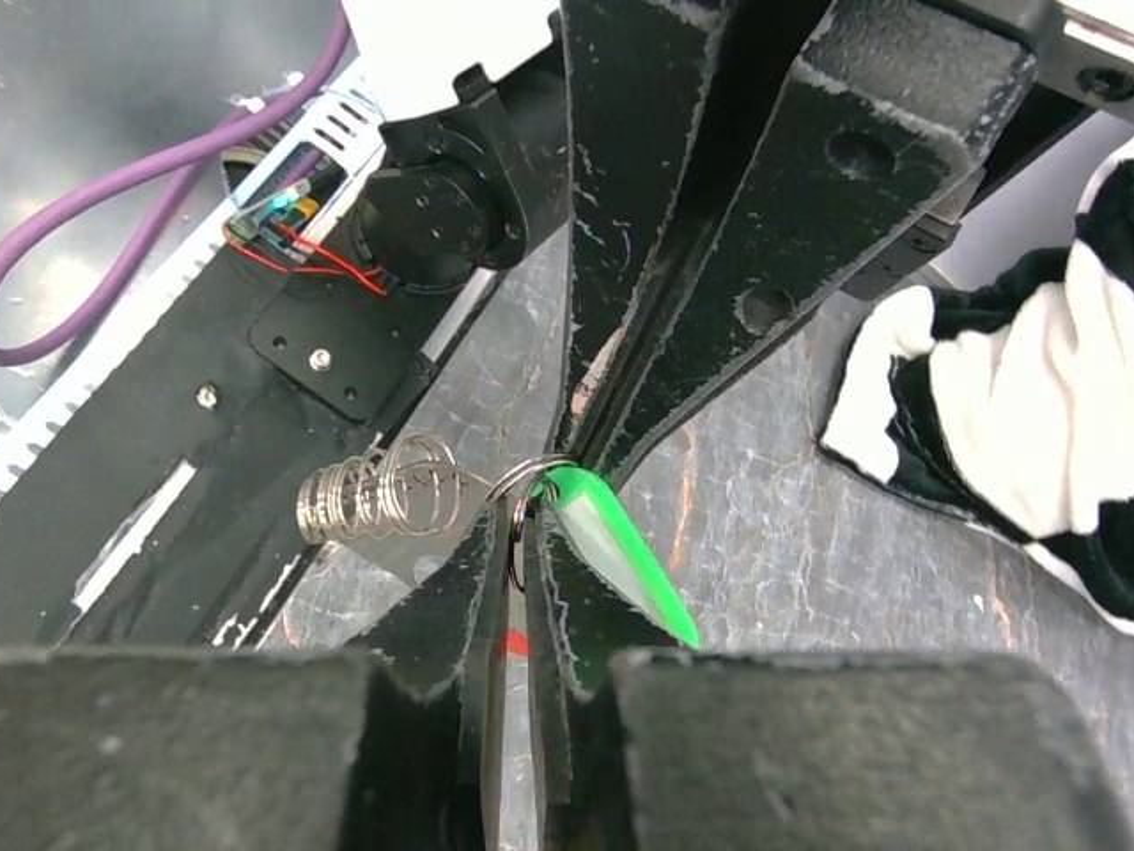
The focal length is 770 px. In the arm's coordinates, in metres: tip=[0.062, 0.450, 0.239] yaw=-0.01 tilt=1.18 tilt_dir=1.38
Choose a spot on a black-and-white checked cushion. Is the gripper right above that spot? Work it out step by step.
Black-and-white checked cushion: pixel (1056, 408)
Where the gripper would land: (320, 580)
Gap right in the picture: about 0.384 m
Gap up in the picture: about 0.100 m
Picture right, in the arm's axes = (cos(yaw), sin(yaw)) = (cos(-0.01), sin(-0.01)) = (1.000, -0.010)
Picture up, in the arm's axes = (-sin(yaw), cos(yaw)) = (0.010, 1.000)
Move = gap right * picture right + gap up * picture up = 0.384 * (1.000, -0.010) + 0.100 * (0.010, 1.000) = (0.385, 0.096) m
New position = tip + move = (0.062, 0.450) + (0.385, 0.096) = (0.447, 0.546) m
Length of the move = sqrt(0.385^2 + 0.096^2) = 0.397 m
Lined up (within 0.02 m)? 0.397 >= 0.02, so no
